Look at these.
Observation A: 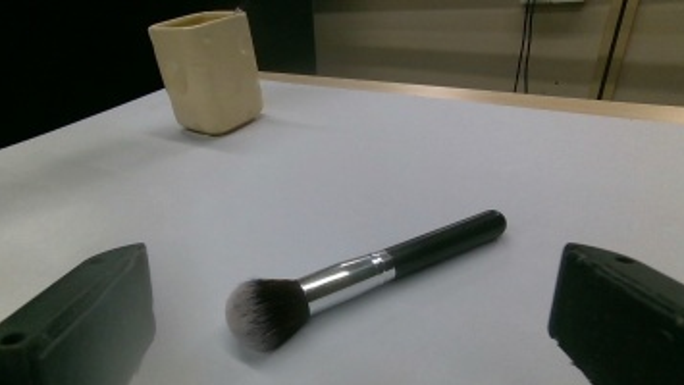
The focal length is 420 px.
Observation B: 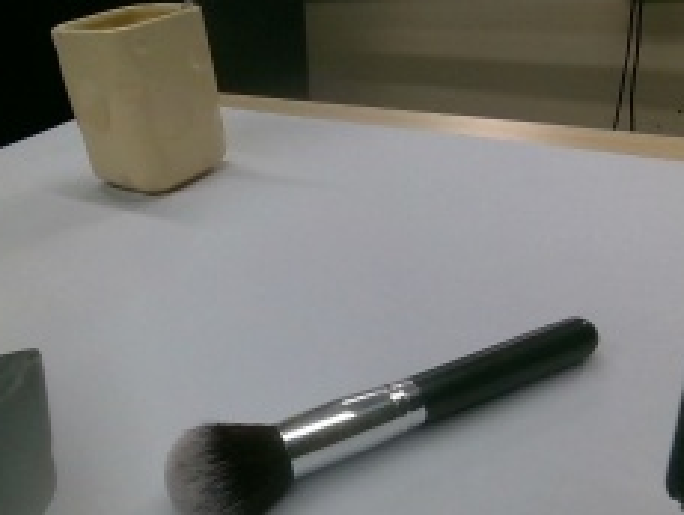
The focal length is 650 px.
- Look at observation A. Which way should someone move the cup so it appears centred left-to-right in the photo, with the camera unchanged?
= right
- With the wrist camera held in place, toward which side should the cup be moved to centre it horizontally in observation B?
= right
